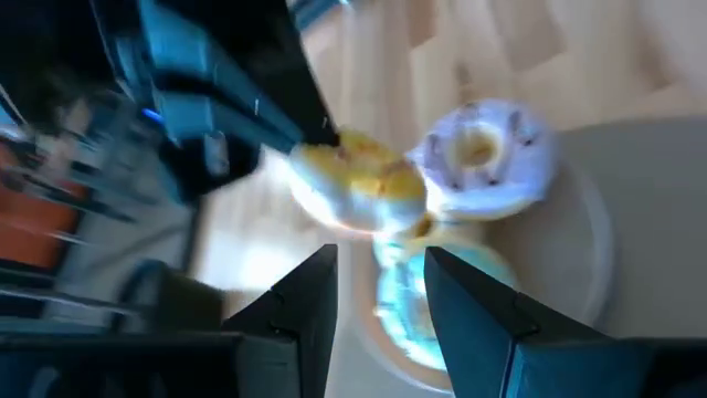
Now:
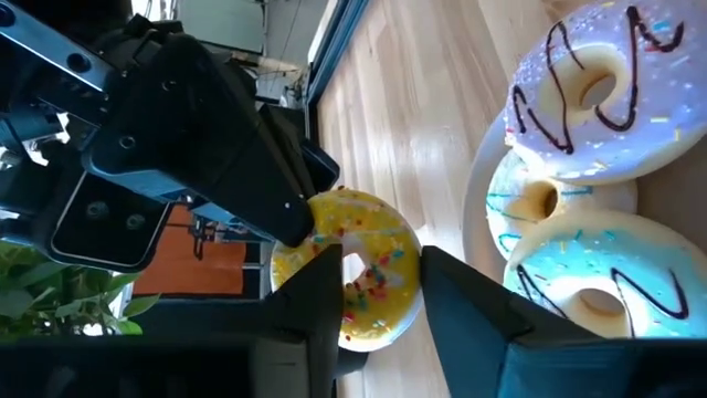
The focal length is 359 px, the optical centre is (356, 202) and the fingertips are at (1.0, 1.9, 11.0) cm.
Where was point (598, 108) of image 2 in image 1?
[480, 167]
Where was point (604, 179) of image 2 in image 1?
[474, 215]
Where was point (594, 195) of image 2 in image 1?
[462, 227]
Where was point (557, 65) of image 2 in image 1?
[464, 130]
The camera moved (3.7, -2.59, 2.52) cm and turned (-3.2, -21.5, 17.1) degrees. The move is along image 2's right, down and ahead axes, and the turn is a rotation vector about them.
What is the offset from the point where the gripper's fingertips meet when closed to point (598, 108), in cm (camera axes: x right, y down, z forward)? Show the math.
In image 1: (480, 167)
Lens distortion: small
Without the rotation = (480, 167) rotated by (3.2, 21.5, -17.1) degrees = (638, 69)
Disparity in x = 638 − 598 = 40 px
Pixels from centre = 638 − 356 = 282 px
Depth = (focal length × move right − pixels from centre × move ahead) / disparity = (359 × 3.7 − 282 × 2.52) / 40 = (1328.3 − 710.64) / 40 = 617.66 / 40 = 15.4 cm
Right of the camera ≈ 10.5 cm
Down from the camera ≈ -4.1 cm
From the fingertips = (right, down, depth) − fingertips = (10.5, -4.1, 15.4) − (1.0, 1.9, 11.0) = (9.5, -6.0, 4.4) cm
Between the fingers? no
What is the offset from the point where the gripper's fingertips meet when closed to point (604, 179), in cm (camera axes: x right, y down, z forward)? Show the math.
In image 1: (474, 215)
Lens distortion: small
Without the rotation = (474, 215) rotated by (3.2, 21.5, -17.1) degrees = (647, 129)
Disparity in y = 129 − 179 = -50 px
Pixels from centre = 129 − 202 = -73 px
Depth = (focal length × move down − pixels from centre × move ahead) / disparity = (359 × (-2.59) − (-73) × 2.52) / (-50) = (-929.81 − (-183.96)) / (-50) = -745.85 / (-50) = 14.9 cm
Right of the camera ≈ 10.5 cm
Down from the camera ≈ -1.0 cm
From the fingertips = (right, down, depth) − fingertips = (10.5, -1.0, 14.9) − (1.0, 1.9, 11.0) = (9.5, -2.9, 3.9) cm
Between the fingers? no
